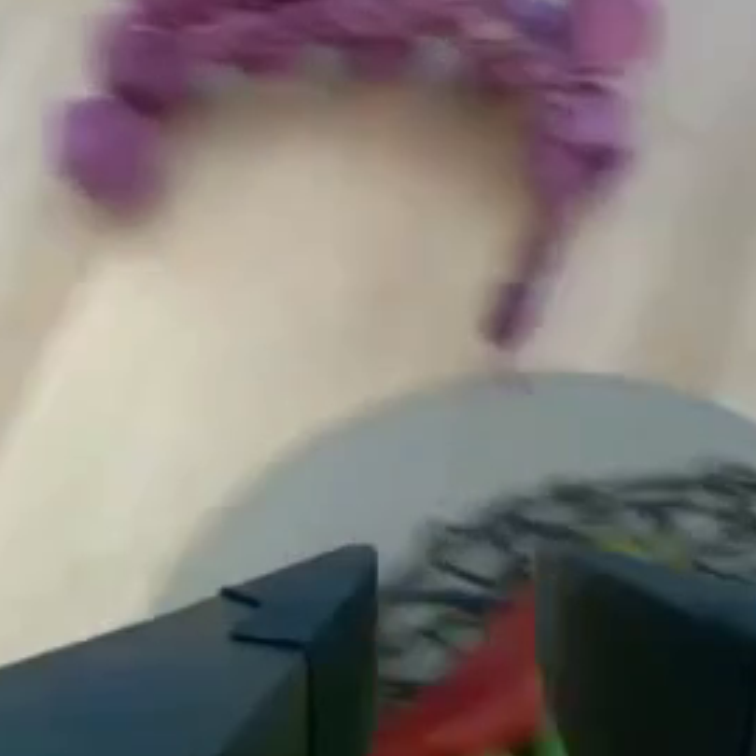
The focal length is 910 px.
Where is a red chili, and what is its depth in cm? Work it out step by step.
Position in the image: (471, 721)
Opposite edges: (443, 679), (508, 748)
Span in the image = √((508 - 443)² + (748 - 679)²) = 95 px
Physical span ≈ 2.9 cm
Distance = focal length · physical span / span in the image = 910 · 2.9 / 95 = 27.8 cm
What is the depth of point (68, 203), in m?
0.426
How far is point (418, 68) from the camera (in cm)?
44.7
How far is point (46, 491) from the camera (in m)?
0.388
